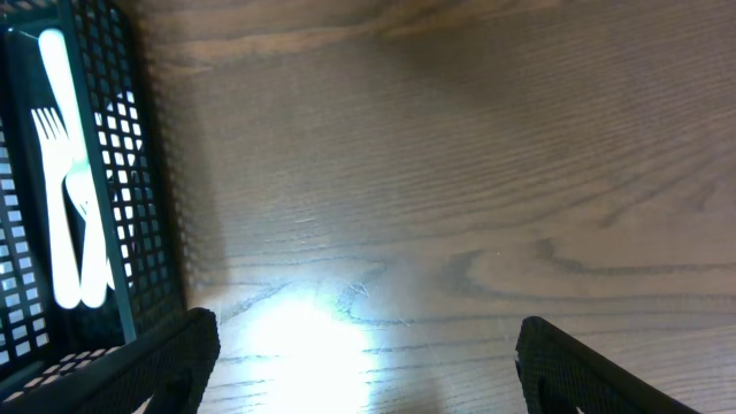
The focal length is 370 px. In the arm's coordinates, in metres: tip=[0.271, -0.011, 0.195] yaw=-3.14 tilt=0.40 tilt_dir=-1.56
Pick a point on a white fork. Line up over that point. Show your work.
White fork: at (52, 136)
Spot straight below the gripper: (367, 241)
Gap right in the image ≈ -0.247 m
Gap up in the image ≈ 0.082 m
Image right, in the arm's axes = (cos(yaw), sin(yaw)) = (cos(-3.14), sin(-3.14)) = (-1.000, -0.002)
Image up, in the arm's axes = (-sin(yaw), cos(yaw)) = (0.002, -1.000)
Move = gap right · image right + gap up · image up = -0.247 · (-1.000, -0.002) + 0.082 · (0.002, -1.000) = (0.247, -0.082) m
New position = tip + move = (0.271, -0.011) + (0.247, -0.082) = (0.518, -0.093) m
Length of the move = √(0.247² + (-0.082)²) = 0.260 m
Already lined up (within 0.02 m)? 0.260 ≥ 0.02, so no
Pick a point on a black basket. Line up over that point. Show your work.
Black basket: at (50, 332)
Spot straight below the gripper: (367, 241)
Gap right in the image ≈ -0.253 m
Gap up in the image ≈ -0.073 m
Image right, in the arm's axes = (cos(yaw), sin(yaw)) = (cos(-3.14), sin(-3.14)) = (-1.000, -0.002)
Image up, in the arm's axes = (-sin(yaw), cos(yaw)) = (0.002, -1.000)
Move = gap right · image right + gap up · image up = -0.253 · (-1.000, -0.002) + (-0.073) · (0.002, -1.000) = (0.253, 0.074) m
New position = tip + move = (0.271, -0.011) + (0.253, 0.074) = (0.524, 0.063) m
Length of the move = √(0.253² + 0.074²) = 0.264 m
Already lined up (within 0.02 m)? 0.264 ≥ 0.02, so no
